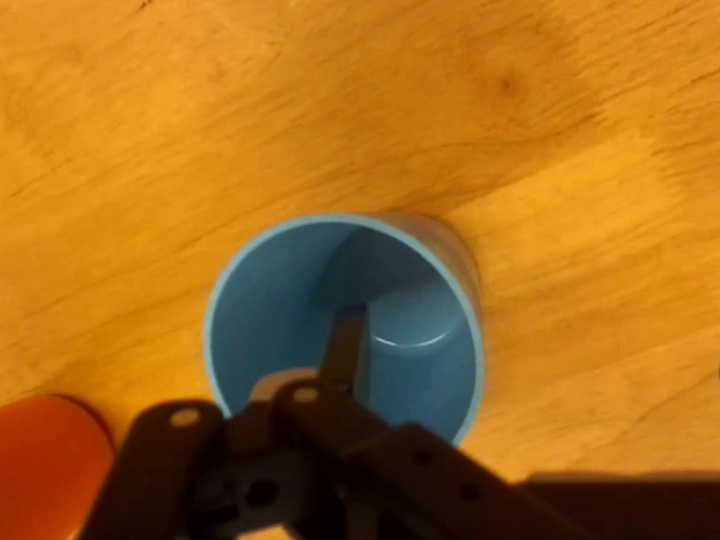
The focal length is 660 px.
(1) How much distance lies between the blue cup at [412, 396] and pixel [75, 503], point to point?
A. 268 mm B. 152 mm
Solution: B
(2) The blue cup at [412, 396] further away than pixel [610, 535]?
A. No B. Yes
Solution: B
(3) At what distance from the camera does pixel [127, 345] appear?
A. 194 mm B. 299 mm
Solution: B
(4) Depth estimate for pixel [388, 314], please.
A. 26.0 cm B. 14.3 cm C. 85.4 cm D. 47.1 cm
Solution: A
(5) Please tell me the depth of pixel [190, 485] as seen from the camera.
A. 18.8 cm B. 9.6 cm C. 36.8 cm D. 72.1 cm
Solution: B
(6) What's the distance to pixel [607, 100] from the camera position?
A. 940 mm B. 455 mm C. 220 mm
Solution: C
